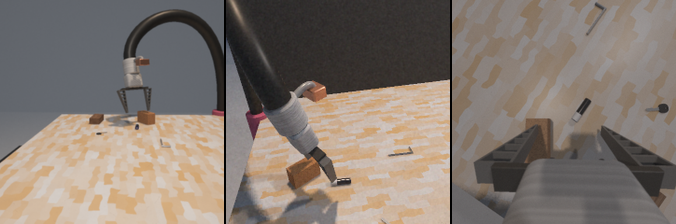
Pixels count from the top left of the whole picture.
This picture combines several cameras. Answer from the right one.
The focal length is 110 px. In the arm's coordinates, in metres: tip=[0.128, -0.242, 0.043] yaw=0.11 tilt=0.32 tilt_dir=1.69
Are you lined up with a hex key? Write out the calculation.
Hex key: pixel (598, 17)
Spot straight below the gripper: (568, 127)
Gap right in the image ~ 0.062 m
Gap up in the image ~ 0.237 m
Image right, in the arm's axes = (cos(yaw), sin(yaw)) = (cos(0.11), sin(0.11)) = (0.994, 0.110)
Image up, in the arm's axes = (-sin(yaw), cos(yaw)) = (-0.110, 0.994)
Move = gap right * image right + gap up * image up = 0.062 * (0.994, 0.110) + 0.237 * (-0.110, 0.994) = (0.036, 0.242) m
Goal = tip + move = (0.128, -0.242) + (0.036, 0.242) = (0.164, 0.000) m
Length of the move = sqrt(0.036**2 + 0.242**2) = 0.245 m
Lined up (within 0.02 m)? 0.245 >= 0.02, so no
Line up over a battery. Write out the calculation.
Battery: pixel (581, 110)
Spot straight below the gripper: (568, 127)
Gap right in the image ~ 0.025 m
Gap up in the image ~ 0.034 m
Image right, in the arm's axes = (cos(yaw), sin(yaw)) = (cos(0.11), sin(0.11)) = (0.994, 0.110)
Image up, in the arm's axes = (-sin(yaw), cos(yaw)) = (-0.110, 0.994)
Move = gap right * image right + gap up * image up = 0.025 * (0.994, 0.110) + 0.034 * (-0.110, 0.994) = (0.021, 0.037) m
Goal = tip + move = (0.128, -0.242) + (0.021, 0.037) = (0.149, -0.205) m
Length of the move = sqrt(0.021**2 + 0.037**2) = 0.043 m
Lined up before the move (within 0.02 m)? 0.043 >= 0.02, so no
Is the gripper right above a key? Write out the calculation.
Key: pixel (659, 108)
Spot straight below the gripper: (568, 127)
Gap right in the image ~ 0.182 m
Gap up in the image ~ 0.041 m
Image right, in the arm's axes = (cos(yaw), sin(yaw)) = (cos(0.11), sin(0.11)) = (0.994, 0.110)
Image up, in the arm's axes = (-sin(yaw), cos(yaw)) = (-0.110, 0.994)
Move = gap right * image right + gap up * image up = 0.182 * (0.994, 0.110) + 0.041 * (-0.110, 0.994) = (0.176, 0.061) m
Goal = tip + move = (0.128, -0.242) + (0.176, 0.061) = (0.304, -0.181) m
Length of the move = sqrt(0.176**2 + 0.061**2) = 0.186 m
Lined up (within 0.02 m)? 0.186 >= 0.02, so no
